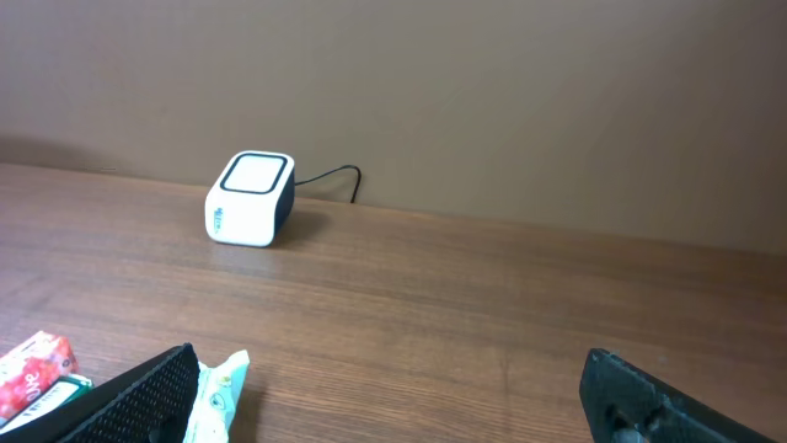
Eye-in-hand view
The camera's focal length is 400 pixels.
Prompt: Looking through the wrist camera, on which side of the gripper would you find the red packet at <39, 361>: right or left?
Response: left

Prompt: Right or left: which direction should I push the green packet at <71, 385> to widen its gap from the photo's centre line?
Response: left

Prompt: To grab the green packet at <71, 385>, should the operator jog the gripper to the left or right, as seen in the camera image?
Response: left

Prompt: If the goal is to get the red packet at <39, 361> farther from the photo's vertical midline, should I tap its left or right side?
Response: right

